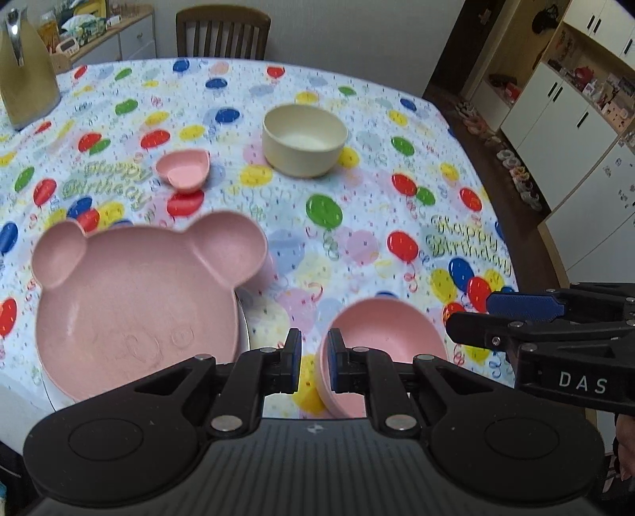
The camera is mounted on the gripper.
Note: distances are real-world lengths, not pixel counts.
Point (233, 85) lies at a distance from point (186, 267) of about 421 millimeters.
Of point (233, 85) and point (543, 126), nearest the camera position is point (233, 85).
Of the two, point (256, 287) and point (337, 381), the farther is point (256, 287).
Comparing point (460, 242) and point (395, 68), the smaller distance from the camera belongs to point (460, 242).
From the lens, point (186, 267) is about 240 millimeters away.
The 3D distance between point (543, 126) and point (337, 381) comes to 2481 millimeters.
